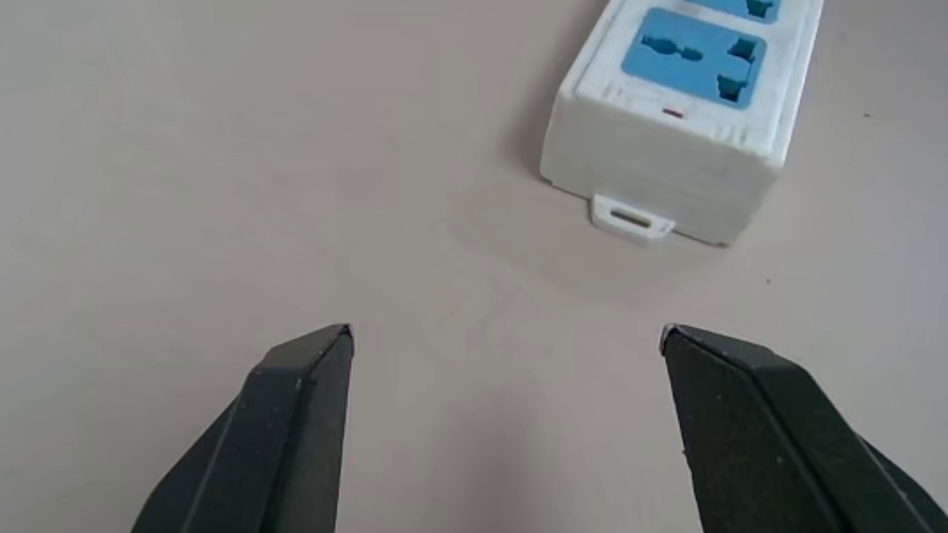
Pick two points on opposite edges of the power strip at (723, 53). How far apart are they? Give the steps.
Physical size ~ 5.4 cm
Edges: (598, 22), (805, 74)
Size in pixels = sqrt((805 - 598)**2 + (74 - 22)**2) = 213 px
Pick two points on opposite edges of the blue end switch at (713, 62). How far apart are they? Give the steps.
Physical size ~ 3.2 cm
Edges: (636, 38), (757, 76)
Size in pixels = sqrt((757 - 636)**2 + (76 - 38)**2) = 127 px
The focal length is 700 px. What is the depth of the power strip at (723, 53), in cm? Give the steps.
Distance = focal length * physical size / size in pixels = 700 * 5.4 / 213 = 17.7 cm
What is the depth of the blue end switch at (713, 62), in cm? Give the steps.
Distance = focal length * physical size / size in pixels = 700 * 3.2 / 127 = 17.6 cm
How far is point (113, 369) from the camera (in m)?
0.146
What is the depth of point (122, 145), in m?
0.185
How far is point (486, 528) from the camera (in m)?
0.129
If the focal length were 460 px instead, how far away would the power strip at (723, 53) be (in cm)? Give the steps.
Distance = focal length * physical size / size in pixels = 460 * 5.4 / 213 = 11.7 cm
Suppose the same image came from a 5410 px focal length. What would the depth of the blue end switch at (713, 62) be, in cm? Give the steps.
Distance = focal length * physical size / size in pixels = 5410 * 3.2 / 127 = 136.3 cm
